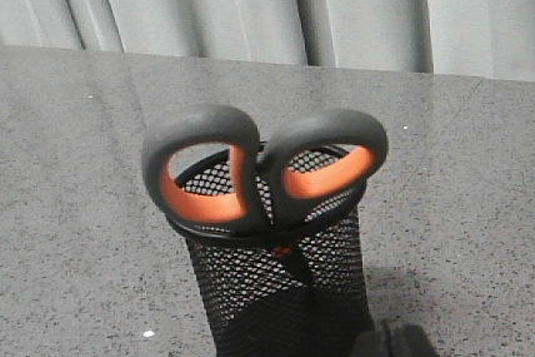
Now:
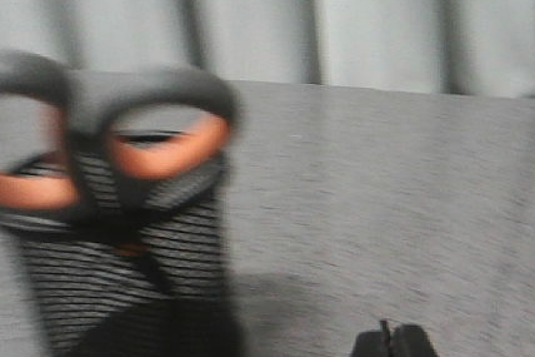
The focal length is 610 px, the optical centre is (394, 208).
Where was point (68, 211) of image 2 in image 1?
[236, 222]
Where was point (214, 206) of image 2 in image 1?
[355, 216]
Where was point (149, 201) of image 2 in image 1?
[306, 216]
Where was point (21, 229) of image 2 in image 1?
[197, 235]
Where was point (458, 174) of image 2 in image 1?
out of view
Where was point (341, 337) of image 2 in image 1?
[459, 334]
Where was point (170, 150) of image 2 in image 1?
[328, 175]
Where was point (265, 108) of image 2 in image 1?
[377, 98]
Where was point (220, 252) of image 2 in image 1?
[357, 254]
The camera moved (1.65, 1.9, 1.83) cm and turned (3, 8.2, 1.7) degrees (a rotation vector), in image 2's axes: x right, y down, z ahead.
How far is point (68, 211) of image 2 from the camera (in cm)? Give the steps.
Same point in image 1: (236, 222)
Lens distortion: small
Without the rotation = (236, 222) rotated by (-3, -8.2, -1.7) degrees = (139, 262)
Parallax in x = 139 − 68 = 71 px
Pixels from centre = 139 − 394 = -255 px
Depth = (focal length × move right − pixels from centre × move ahead) / parallax = (610 × 1.65 − (-255) × 1.83) / 71 = (1006.5 − (-466.65)) / 71 = 1473.15 / 71 = 20.7 cm
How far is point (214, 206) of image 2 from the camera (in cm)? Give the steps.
Same point in image 1: (355, 216)
Lens distortion: small
Without the rotation = (355, 216) rotated by (-3, -8.2, -1.7) degrees = (266, 251)
Parallax in x = 266 − 214 = 52 px
Pixels from centre = 266 − 394 = -128 px
Depth = (focal length × move right − pixels from centre × move ahead) / parallax = (610 × 1.65 − (-128) × 1.83) / 52 = (1006.5 − (-234.24)) / 52 = 1240.74 / 52 = 23.9 cm
